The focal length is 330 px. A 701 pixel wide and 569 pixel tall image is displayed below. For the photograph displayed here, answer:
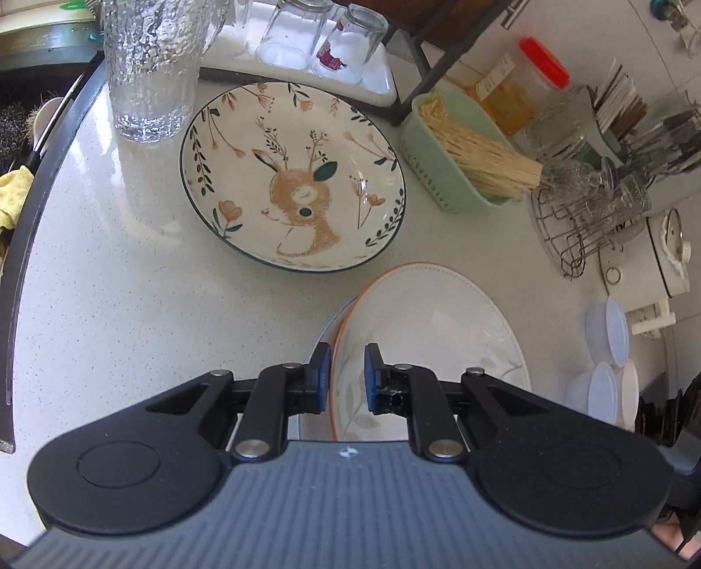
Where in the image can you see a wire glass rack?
(587, 218)

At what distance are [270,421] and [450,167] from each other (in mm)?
260

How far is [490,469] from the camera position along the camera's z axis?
50 mm

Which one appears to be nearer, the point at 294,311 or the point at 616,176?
the point at 294,311

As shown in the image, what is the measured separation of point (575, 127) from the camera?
1.233ft

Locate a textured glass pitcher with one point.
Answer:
(153, 65)

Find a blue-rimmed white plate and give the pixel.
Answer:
(332, 319)

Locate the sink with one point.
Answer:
(17,131)

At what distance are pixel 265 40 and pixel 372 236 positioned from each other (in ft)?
0.792

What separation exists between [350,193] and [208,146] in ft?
0.410

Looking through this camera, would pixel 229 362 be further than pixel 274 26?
No

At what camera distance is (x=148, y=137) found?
20.8 cm

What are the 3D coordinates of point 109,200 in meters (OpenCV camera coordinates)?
(-0.177, -0.054, 0.189)

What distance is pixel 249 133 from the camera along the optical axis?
0.823ft

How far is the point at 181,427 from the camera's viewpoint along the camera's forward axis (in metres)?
0.061

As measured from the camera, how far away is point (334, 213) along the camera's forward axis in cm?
26.2

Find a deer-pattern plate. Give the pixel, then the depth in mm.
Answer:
(293, 174), 255 mm

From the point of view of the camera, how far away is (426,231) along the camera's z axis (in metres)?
0.311

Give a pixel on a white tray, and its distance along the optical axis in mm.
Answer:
[377, 85], 325 mm

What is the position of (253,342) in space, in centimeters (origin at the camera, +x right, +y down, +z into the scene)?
(-6.5, 4.6, 20.9)

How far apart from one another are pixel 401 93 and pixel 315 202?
0.234 metres

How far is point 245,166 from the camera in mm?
239

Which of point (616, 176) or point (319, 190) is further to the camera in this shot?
point (616, 176)
